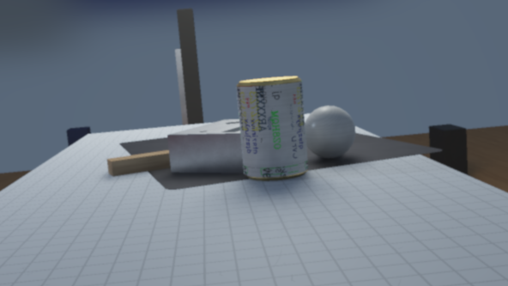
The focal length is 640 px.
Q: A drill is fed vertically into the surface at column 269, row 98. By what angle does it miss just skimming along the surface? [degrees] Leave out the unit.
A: 0
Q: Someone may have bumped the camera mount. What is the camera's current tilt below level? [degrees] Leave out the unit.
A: 8
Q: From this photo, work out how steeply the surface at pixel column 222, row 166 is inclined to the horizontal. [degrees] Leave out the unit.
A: 90
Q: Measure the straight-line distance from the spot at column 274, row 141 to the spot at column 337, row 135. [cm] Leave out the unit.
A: 12
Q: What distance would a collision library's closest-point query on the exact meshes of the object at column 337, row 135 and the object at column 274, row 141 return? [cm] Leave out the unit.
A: 4
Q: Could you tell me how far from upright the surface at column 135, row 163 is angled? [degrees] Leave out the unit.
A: 1
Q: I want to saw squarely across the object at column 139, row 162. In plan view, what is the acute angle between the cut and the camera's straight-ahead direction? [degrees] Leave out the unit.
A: 24
